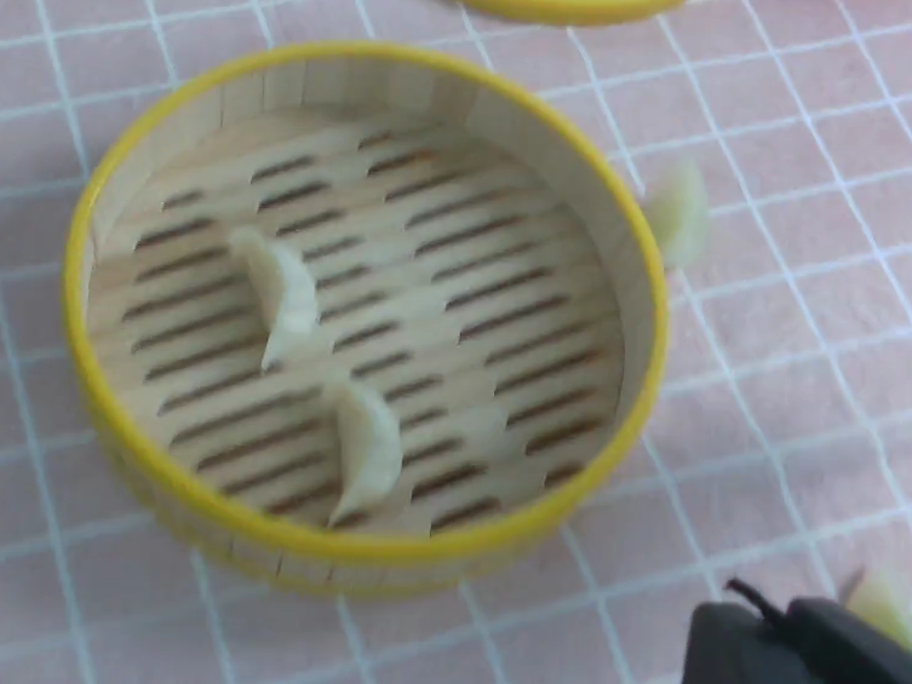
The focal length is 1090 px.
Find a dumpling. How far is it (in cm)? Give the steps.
Position in the image: (277, 270)
Opposite edges: (263, 235), (294, 345)
Apparent size = sqrt((294 - 263)^2 + (345 - 235)^2) = 114 px
Physical size ≈ 4.6 cm
Depth = focal length * physical size / apparent size = 1090 * 4.6 / 114 = 44.0 cm
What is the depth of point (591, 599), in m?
0.422
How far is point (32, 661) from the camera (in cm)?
39.2
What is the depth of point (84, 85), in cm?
47.9
